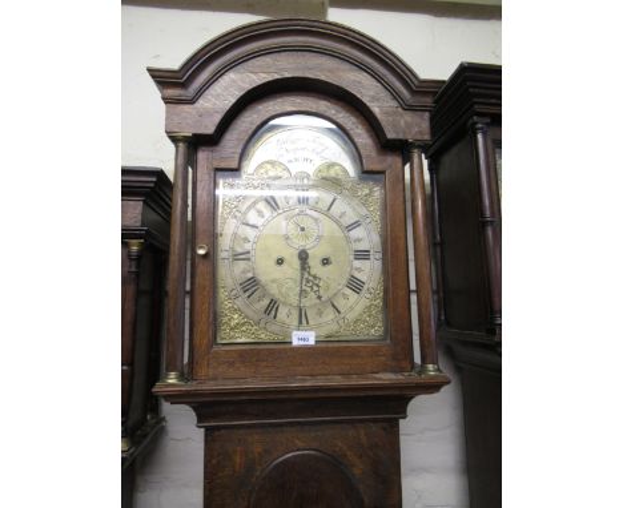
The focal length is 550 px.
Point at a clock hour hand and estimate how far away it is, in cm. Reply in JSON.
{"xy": [313, 282], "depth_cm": 97.6}
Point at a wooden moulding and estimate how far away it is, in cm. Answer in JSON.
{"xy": [294, 71], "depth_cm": 98.4}
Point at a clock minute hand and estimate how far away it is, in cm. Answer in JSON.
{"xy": [301, 277], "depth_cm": 97.5}
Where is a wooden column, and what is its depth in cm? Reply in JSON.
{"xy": [176, 263], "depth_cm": 92.8}
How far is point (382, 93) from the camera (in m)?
0.998
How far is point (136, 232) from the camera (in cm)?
103.0
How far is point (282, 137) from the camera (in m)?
1.010
